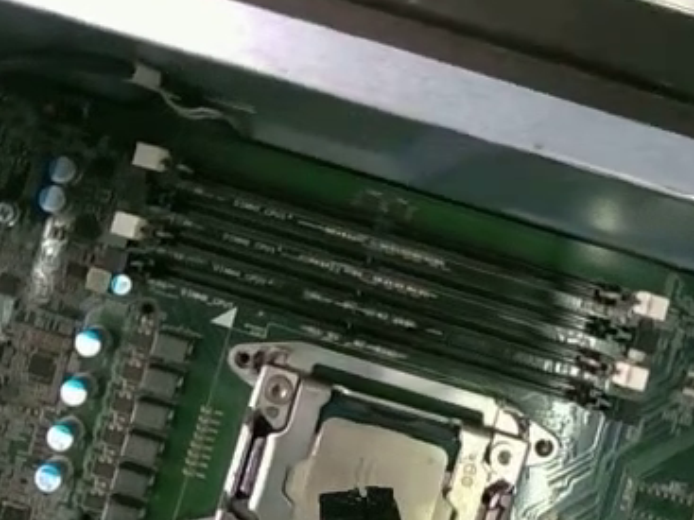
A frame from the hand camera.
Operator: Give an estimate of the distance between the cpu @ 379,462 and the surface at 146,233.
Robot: roughly 3.7 inches
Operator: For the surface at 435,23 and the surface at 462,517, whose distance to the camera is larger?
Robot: the surface at 462,517
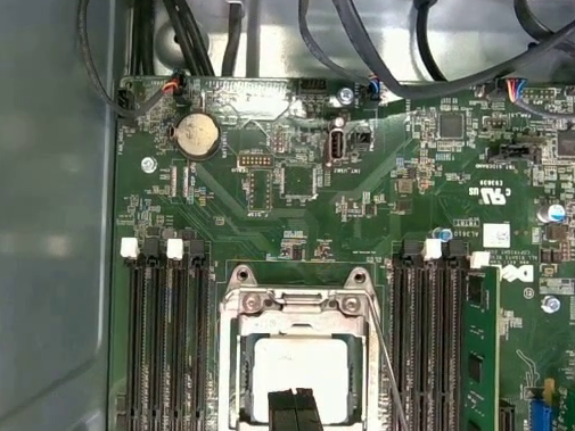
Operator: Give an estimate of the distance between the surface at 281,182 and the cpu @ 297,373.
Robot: roughly 3.5 inches
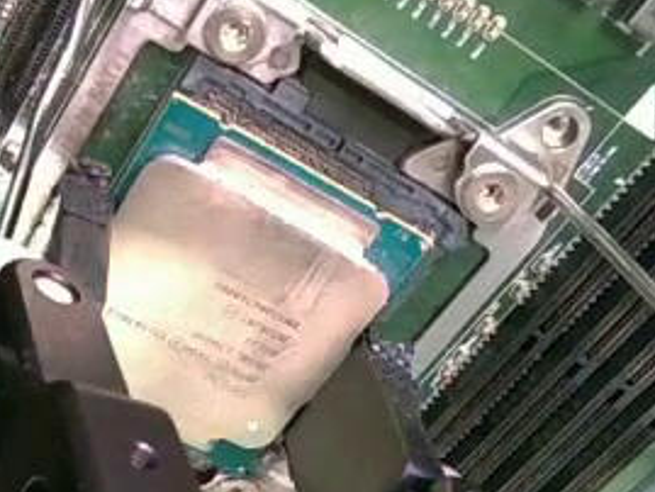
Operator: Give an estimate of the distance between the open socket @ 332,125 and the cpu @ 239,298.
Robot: roughly 1.2 inches
